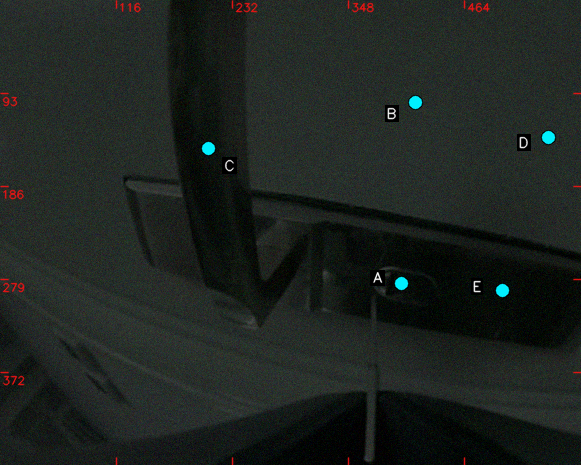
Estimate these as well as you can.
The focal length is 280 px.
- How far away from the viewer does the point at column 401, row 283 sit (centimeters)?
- 14.4cm
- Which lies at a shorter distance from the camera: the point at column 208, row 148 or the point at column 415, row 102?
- the point at column 208, row 148
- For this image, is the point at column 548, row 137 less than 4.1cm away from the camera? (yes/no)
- no
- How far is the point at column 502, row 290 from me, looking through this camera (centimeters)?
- 12.1cm
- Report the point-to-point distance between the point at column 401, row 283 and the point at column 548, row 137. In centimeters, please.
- 10.8cm
